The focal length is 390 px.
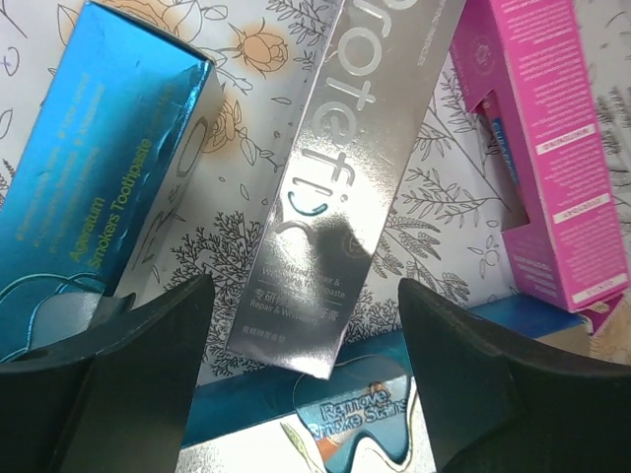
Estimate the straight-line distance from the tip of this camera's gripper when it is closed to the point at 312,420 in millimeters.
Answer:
53

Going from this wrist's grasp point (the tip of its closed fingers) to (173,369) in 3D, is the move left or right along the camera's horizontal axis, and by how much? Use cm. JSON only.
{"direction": "left", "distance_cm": 3.7}

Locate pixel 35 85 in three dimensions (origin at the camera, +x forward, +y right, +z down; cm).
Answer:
(15.3, -10.9, -6.2)

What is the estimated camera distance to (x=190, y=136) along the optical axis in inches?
5.25

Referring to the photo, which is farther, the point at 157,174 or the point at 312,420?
the point at 312,420

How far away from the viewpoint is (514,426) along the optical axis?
6.6 cm

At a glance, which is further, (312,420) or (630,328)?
(630,328)

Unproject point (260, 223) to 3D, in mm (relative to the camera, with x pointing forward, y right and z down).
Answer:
(175, -21, -8)

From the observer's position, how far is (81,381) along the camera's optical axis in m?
0.066

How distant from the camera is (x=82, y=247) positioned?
120 millimetres

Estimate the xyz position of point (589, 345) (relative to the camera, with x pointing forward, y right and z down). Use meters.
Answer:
(0.166, 0.122, 0.046)

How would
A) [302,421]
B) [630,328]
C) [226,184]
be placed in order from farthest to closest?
[630,328], [226,184], [302,421]

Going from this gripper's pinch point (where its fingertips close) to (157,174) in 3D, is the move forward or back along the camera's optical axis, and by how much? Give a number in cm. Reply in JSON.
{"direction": "back", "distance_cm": 2.6}

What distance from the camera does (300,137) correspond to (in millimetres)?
133

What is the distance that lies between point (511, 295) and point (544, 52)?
0.116 meters

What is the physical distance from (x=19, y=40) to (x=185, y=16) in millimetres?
65

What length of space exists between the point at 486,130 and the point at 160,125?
0.491 feet

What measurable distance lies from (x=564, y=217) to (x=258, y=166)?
0.132 m

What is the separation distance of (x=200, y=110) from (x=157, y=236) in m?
0.053

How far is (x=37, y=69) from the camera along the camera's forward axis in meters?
0.153

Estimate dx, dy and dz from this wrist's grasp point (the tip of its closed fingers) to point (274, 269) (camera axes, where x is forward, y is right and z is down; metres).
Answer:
(-0.014, -0.010, -0.008)

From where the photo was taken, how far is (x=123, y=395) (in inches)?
3.17

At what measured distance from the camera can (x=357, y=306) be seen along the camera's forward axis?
7.42 inches

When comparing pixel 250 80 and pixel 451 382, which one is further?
pixel 250 80

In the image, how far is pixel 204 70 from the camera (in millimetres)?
120

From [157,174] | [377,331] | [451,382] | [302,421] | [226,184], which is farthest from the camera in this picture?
[377,331]

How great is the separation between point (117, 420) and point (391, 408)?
11.1cm
